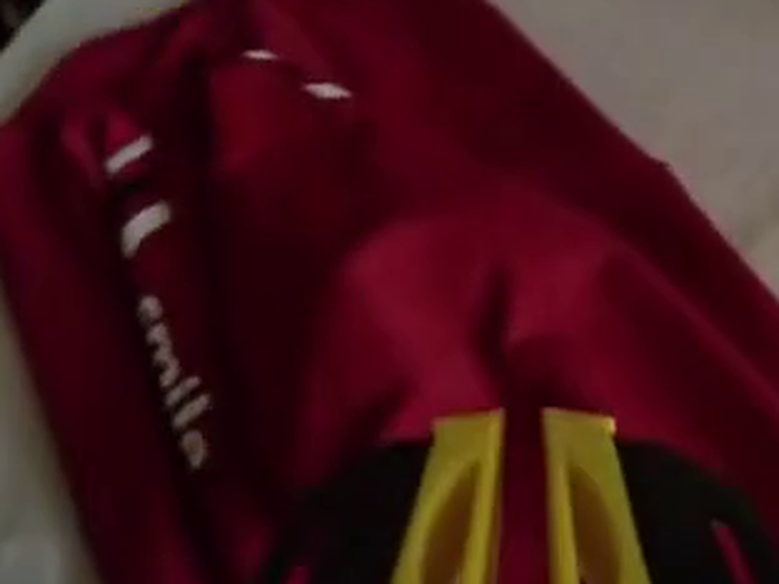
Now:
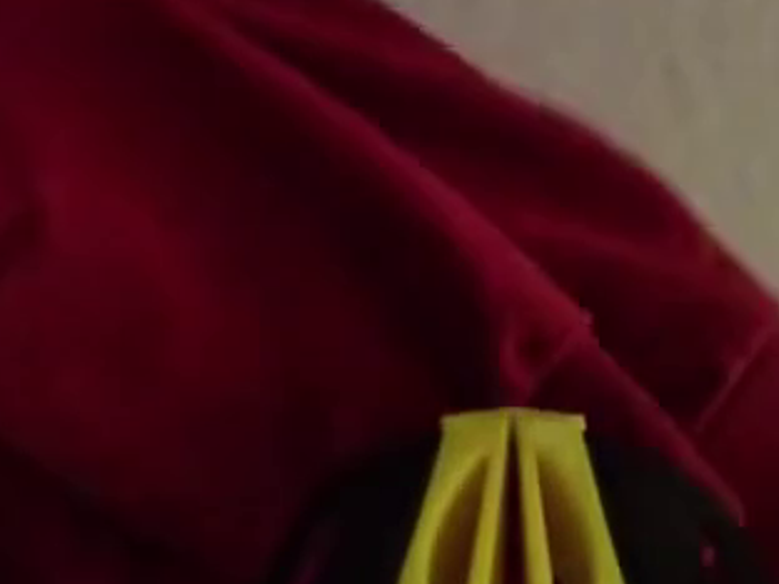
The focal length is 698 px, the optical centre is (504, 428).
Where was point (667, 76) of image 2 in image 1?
out of view
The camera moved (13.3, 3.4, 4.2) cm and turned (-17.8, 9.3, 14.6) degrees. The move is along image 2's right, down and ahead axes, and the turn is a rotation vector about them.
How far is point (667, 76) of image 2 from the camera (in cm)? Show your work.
Same point in image 1: out of view, so can't triangulate
Depth: about 19.3 cm
